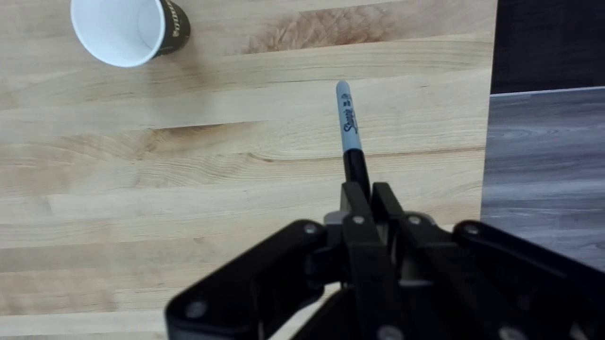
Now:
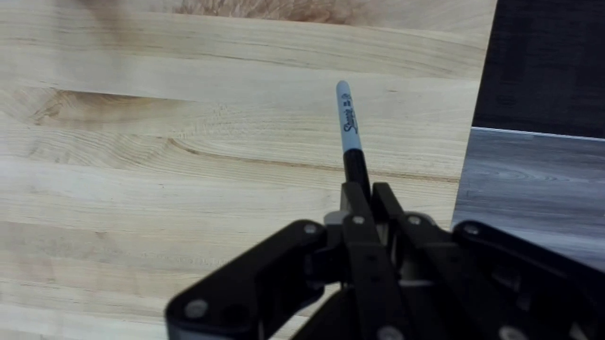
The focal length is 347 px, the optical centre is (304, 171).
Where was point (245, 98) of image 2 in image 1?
[307, 111]
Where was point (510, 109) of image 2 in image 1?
[505, 74]
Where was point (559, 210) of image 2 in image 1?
[565, 160]
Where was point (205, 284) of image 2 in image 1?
on the gripper
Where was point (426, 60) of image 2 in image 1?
[447, 58]
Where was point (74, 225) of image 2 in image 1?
[177, 235]
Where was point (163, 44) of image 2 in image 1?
[236, 79]
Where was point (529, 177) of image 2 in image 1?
[532, 134]
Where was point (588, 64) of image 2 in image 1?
[571, 20]
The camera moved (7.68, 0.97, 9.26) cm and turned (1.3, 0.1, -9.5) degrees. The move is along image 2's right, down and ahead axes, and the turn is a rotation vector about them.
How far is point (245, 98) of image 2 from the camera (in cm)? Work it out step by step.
Match in image 1: (307, 111)
Lens distortion: small
Corrected for the turn = (307, 111) rotated by (-1.3, -0.1, 9.5) degrees = (316, 120)
Disparity in x = 316 - 245 = 71 px
Pixels from centre = 316 - 304 = 12 px
Depth = (focal length * move right - pixels from centre * move ahead) / disparity = (347 * 7.68 - 12 * 9.26) / 71 = (2664.96 - 111.12) / 71 = 2553.84 / 71 = 36.0 cm
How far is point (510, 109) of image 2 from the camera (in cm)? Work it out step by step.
Match in image 1: (505, 74)
Lens distortion: small
Corrected for the turn = (505, 74) rotated by (-1.3, -0.1, 9.5) degrees = (516, 117)
Disparity in y = 117 - 109 = 8 px, too small to triangulate
Estimated depth ≈ 119.9 cm
